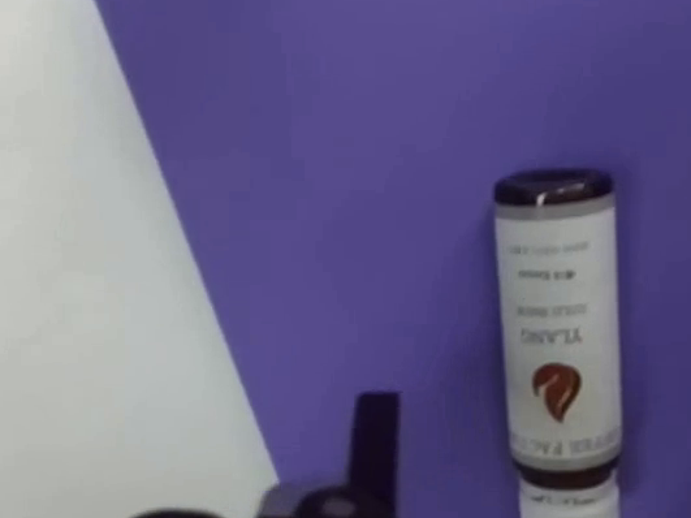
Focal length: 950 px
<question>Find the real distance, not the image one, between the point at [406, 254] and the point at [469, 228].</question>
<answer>Around 1.5 cm.</answer>
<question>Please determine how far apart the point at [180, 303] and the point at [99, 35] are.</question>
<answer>Around 5.8 cm.</answer>
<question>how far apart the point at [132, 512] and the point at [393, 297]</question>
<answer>Around 8.4 cm.</answer>
